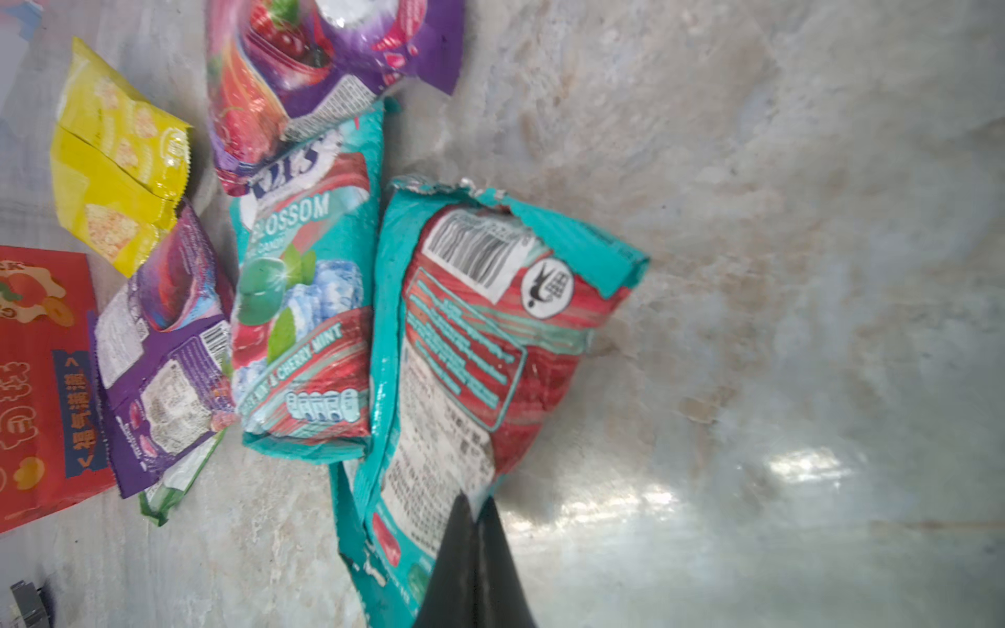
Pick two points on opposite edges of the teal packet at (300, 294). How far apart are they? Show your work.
Physical size ≈ 14.0 cm
Edge pixels: (293, 458), (308, 140)
Size in pixels = √((308 − 293)² + (458 − 140)²) = 318 px
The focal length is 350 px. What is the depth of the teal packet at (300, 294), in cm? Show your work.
Distance = focal length × physical size / size in pixels = 350 × 14.0 / 318 = 15.4 cm
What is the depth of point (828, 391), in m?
0.109
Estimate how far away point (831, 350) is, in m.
0.108
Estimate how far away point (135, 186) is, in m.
0.252
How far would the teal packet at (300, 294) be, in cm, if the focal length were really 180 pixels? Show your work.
Distance = focal length × physical size / size in pixels = 180 × 14.0 / 318 = 7.9 cm
